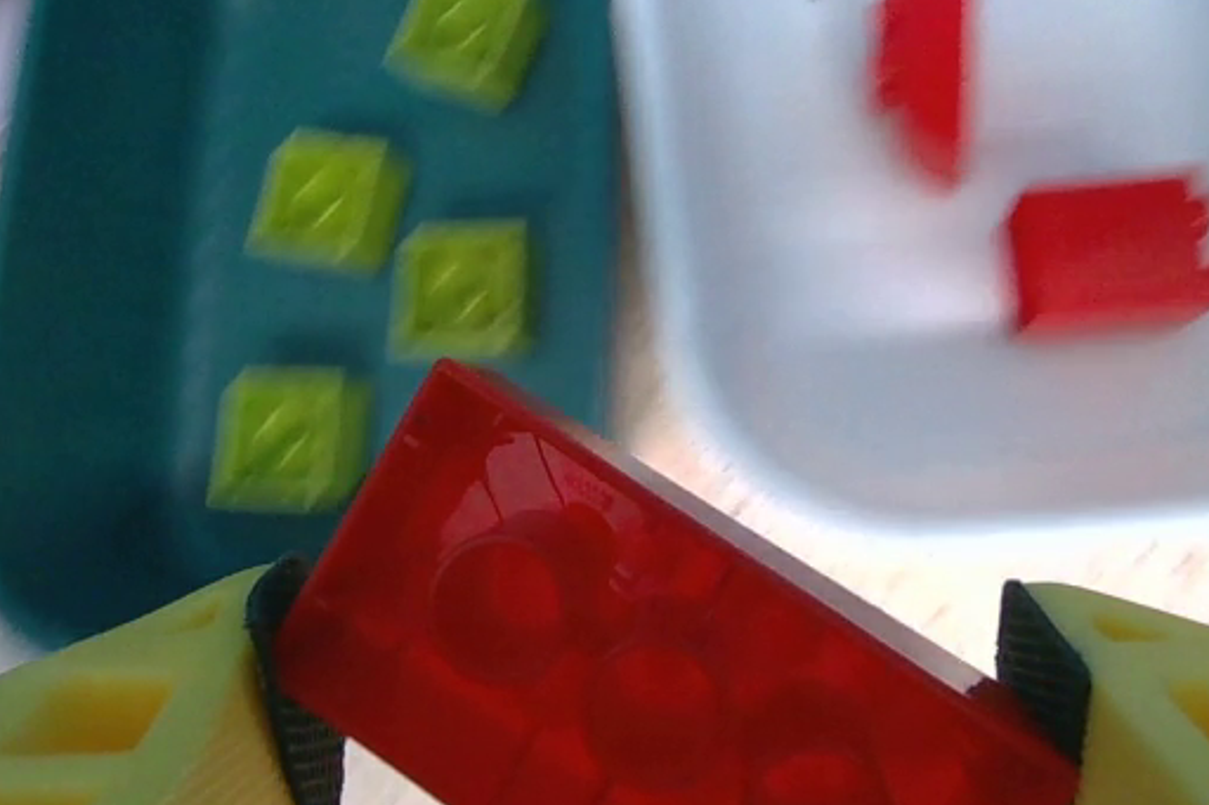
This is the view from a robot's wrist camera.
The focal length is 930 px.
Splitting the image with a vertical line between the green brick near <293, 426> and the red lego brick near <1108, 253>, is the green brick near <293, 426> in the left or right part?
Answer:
left
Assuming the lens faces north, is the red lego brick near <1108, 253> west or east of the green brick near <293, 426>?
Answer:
east
